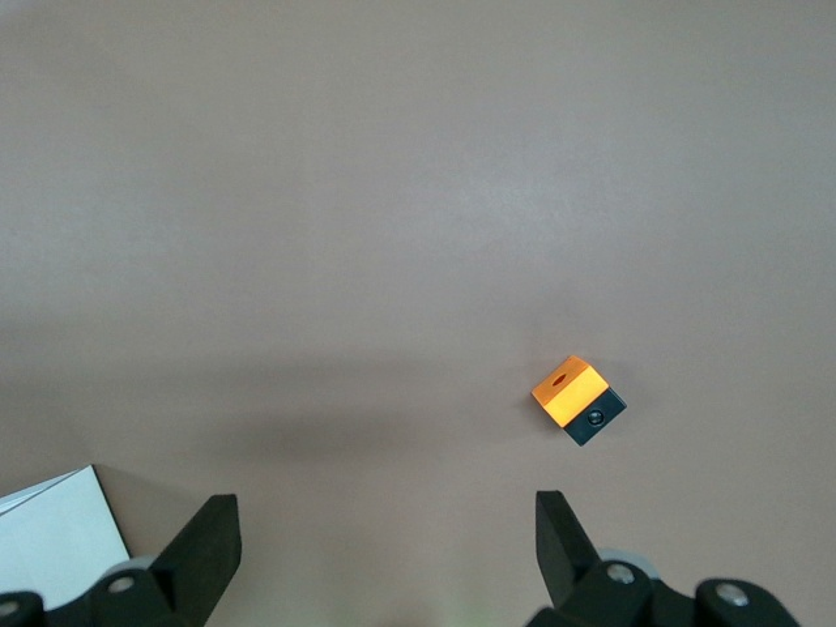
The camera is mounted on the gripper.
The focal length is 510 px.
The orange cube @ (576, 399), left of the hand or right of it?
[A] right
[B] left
A
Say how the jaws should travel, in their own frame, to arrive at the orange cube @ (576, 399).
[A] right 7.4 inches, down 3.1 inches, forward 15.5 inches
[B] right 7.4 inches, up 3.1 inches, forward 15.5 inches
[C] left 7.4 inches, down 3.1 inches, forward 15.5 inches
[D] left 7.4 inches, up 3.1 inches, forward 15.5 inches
A
